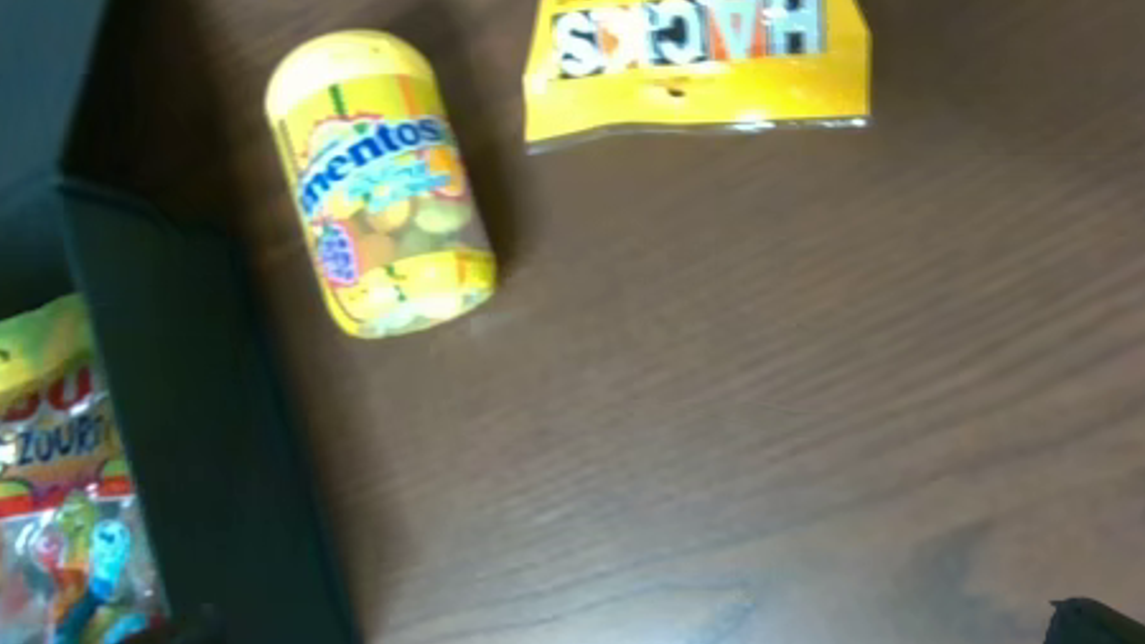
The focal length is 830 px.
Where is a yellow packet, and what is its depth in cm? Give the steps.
Pixel: (698, 34)
Edge pixels: (535, 28), (866, 28)
Size in the image = 866 − 535 = 331 px
True size ≈ 10.9 cm
Distance = focal length × true size / size in the image = 830 × 10.9 / 331 = 27.3 cm
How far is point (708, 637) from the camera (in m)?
0.28
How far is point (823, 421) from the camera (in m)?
0.27
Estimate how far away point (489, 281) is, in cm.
27.6
